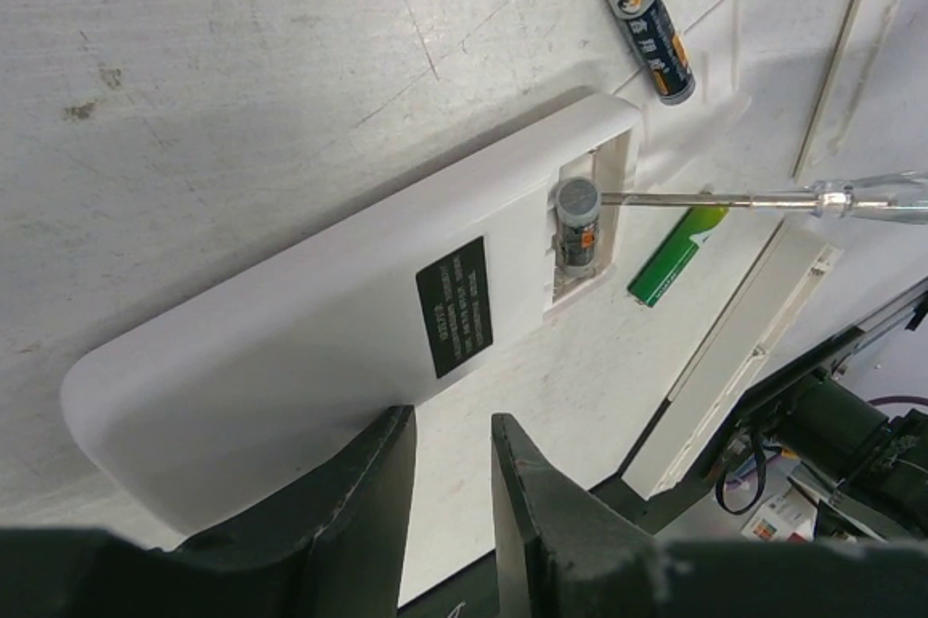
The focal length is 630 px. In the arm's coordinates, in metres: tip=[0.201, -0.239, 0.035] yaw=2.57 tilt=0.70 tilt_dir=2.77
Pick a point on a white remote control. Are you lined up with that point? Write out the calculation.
White remote control: at (312, 328)
Where the gripper would land if lowered vertically: (430, 404)
Gap right in the picture ~ -0.026 m
Gap up in the picture ~ 0.040 m
Picture right, in the arm's axes = (cos(yaw), sin(yaw)) = (cos(2.57), sin(2.57)) = (-0.841, 0.541)
Picture up, in the arm's axes = (-sin(yaw), cos(yaw)) = (-0.541, -0.841)
Move = gap right * picture right + gap up * picture up = -0.026 * (-0.841, 0.541) + 0.040 * (-0.541, -0.841) = (0.000, -0.048) m
New position = tip + move = (0.201, -0.239) + (0.000, -0.048) = (0.201, -0.287) m
Distance to move = sqrt(0.000**2 + (-0.048)**2) = 0.048 m
Lined up (within 0.02 m)? 0.048 >= 0.02, so no
